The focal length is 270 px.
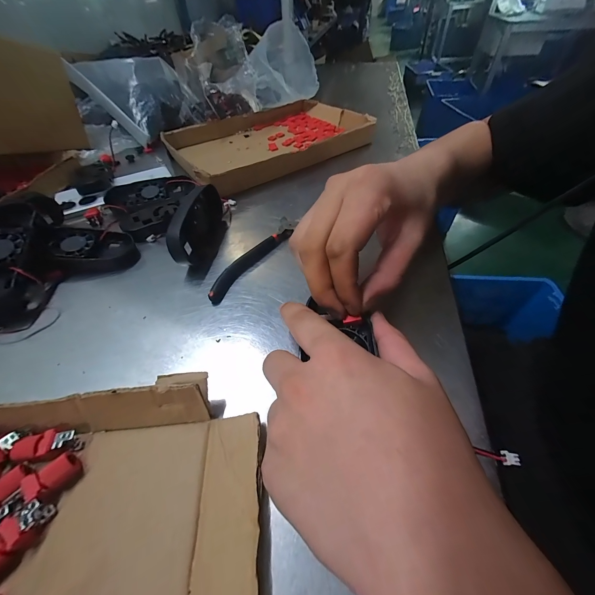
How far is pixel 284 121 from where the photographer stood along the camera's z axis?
565 mm

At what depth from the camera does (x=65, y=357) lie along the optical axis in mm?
247

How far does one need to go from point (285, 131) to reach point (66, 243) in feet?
1.403

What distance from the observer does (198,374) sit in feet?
0.593

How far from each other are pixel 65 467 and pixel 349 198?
23.1 cm

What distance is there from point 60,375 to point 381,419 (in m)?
0.276

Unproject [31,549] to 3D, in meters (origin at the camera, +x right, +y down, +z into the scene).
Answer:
(-0.139, 0.131, 0.144)

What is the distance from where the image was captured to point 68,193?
1.345ft

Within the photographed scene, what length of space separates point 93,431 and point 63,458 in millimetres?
21

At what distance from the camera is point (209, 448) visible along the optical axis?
17.1cm

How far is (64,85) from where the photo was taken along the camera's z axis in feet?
1.580

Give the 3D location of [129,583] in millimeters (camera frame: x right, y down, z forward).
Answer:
(-81, 138, 133)

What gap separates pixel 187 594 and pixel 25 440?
13.1cm

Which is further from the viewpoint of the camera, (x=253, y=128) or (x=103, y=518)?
(x=253, y=128)

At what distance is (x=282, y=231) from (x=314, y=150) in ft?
0.615

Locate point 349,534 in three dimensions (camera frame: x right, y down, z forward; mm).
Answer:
(19, 83, 98)

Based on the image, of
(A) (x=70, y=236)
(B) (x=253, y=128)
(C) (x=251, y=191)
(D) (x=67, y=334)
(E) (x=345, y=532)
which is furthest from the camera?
(B) (x=253, y=128)

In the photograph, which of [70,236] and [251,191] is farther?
[251,191]

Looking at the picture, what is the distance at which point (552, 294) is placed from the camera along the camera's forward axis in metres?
0.904

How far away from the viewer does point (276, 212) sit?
34.8 cm

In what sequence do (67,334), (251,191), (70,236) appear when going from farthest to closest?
(251,191) → (70,236) → (67,334)

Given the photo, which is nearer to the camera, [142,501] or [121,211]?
[142,501]

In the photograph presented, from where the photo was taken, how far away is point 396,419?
10.7cm
